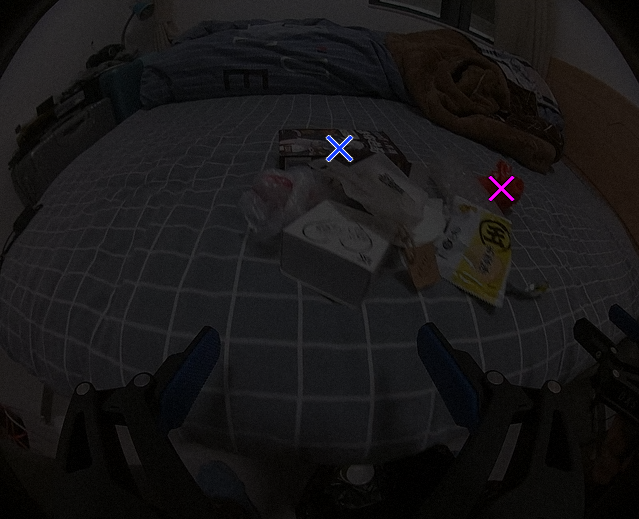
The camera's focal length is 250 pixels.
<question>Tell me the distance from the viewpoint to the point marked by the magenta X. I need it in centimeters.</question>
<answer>Depth: 25.6 centimeters.</answer>
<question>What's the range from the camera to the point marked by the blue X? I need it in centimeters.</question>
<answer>Approximately 25.5 centimeters.</answer>
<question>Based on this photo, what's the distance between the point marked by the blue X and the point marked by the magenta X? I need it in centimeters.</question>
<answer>22.9 centimeters</answer>
